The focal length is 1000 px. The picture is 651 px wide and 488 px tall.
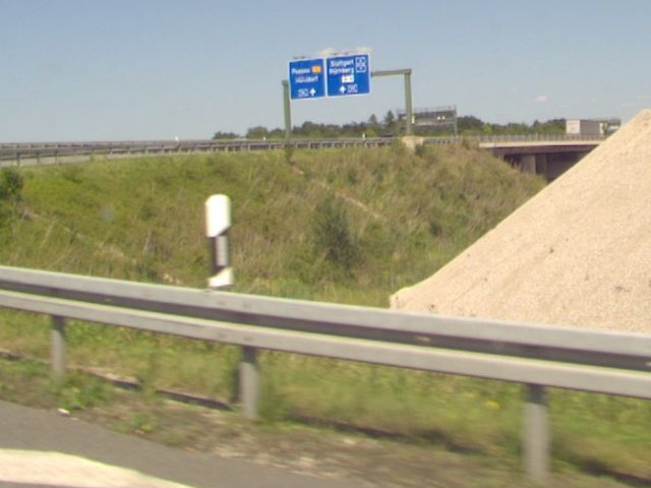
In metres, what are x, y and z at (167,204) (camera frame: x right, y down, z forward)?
(-8.79, -2.19, 57.67)

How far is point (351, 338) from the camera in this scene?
3451 centimetres

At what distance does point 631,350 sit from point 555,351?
8.29ft

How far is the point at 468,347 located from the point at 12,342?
23406mm

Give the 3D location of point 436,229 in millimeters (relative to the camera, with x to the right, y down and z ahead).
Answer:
(8447, -1048, 74125)

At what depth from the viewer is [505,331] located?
3057 cm

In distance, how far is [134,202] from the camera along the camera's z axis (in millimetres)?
55653

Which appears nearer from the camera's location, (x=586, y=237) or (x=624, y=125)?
(x=586, y=237)

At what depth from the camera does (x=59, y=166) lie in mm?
57003

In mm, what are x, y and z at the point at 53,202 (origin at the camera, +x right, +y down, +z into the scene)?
(-12555, -1927, 47971)

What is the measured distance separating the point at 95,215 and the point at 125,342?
3828 centimetres

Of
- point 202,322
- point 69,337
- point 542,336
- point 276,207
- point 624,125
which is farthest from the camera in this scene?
point 276,207

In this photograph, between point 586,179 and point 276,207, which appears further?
point 276,207

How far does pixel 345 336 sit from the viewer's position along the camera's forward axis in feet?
112

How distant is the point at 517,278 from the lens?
3342cm

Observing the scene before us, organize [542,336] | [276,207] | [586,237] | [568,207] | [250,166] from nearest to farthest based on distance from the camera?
[542,336], [586,237], [568,207], [276,207], [250,166]

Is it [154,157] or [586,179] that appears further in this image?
[154,157]

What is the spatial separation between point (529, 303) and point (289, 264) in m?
20.7

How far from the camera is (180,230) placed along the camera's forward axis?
51960 millimetres

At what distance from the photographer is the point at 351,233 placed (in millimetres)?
67134

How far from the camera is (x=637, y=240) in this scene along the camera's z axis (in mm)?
29982

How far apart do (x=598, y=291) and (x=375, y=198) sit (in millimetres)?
48542

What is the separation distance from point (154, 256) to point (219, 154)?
86.1ft
